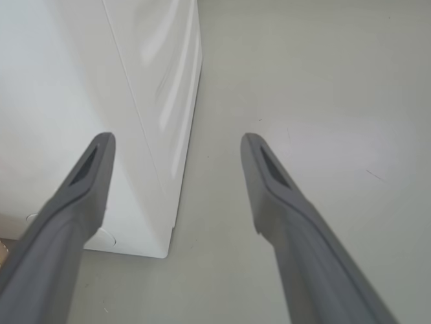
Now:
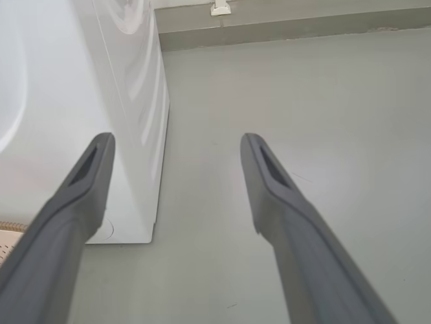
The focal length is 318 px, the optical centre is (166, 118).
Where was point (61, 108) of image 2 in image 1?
[11, 83]
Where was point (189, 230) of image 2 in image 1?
[219, 241]
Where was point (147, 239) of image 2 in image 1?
[160, 252]
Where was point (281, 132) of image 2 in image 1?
[350, 111]
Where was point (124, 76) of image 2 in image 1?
[134, 26]
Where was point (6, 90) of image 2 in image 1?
out of view
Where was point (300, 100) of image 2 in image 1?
[376, 67]
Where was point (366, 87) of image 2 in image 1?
out of view
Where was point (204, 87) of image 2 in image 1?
[246, 41]
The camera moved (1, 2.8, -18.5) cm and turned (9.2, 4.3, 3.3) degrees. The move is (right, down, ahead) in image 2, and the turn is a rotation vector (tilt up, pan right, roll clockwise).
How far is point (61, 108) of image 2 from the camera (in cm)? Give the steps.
Same point in image 1: (11, 83)
Lens distortion: small
With the camera's turn undone = (11, 83) rotated by (-9.2, -4.3, -3.3) degrees = (-20, 144)
Disparity in x = -20 - 61 = -81 px
Pixels from centre = -20 - 166 = -186 px
Depth = (focal length × move right - pixels from centre × move ahead) / disparity = (318 × 1 - (-186) × (-18.5)) / (-81) = (318 - 3441) / (-81) = -3123 / (-81) = 38.6 cm
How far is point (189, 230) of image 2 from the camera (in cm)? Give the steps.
Same point in image 1: (219, 241)
Lens distortion: small
With the camera's turn undone = (219, 241) rotated by (-9.2, -4.3, -3.3) degrees = (207, 299)
Disparity in y = 299 - 230 = 69 px
Pixels from centre = 299 - 118 = 181 px
Depth = (focal length × move down - pixels from centre × move ahead) / disparity = (318 × 2.8 - 181 × (-18.5)) / 69 = (890.4 - (-3348.5)) / 69 = 4238.9 / 69 = 61.4 cm
